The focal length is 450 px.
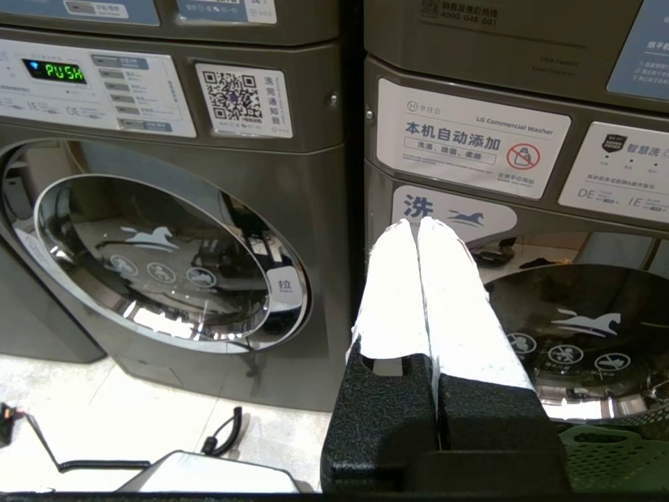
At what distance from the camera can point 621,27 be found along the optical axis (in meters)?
0.33

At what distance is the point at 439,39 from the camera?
0.39 meters

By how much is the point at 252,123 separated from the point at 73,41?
0.20 metres

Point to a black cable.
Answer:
(224, 435)

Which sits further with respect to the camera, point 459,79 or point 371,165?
point 371,165

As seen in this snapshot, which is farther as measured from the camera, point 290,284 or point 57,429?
point 57,429

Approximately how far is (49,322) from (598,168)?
4.106 ft

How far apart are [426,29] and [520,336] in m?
0.49

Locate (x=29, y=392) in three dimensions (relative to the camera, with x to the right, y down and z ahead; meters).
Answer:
(-0.825, 0.386, 1.304)

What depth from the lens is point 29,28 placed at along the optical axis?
0.51m

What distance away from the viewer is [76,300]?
100.8cm

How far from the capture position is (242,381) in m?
1.13

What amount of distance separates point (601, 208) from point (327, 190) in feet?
1.11

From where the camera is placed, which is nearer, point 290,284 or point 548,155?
point 548,155

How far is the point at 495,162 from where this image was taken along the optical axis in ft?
1.50

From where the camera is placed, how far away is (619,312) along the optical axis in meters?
0.60

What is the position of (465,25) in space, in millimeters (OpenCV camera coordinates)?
(110, -191, 372)

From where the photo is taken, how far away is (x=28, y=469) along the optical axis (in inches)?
46.29
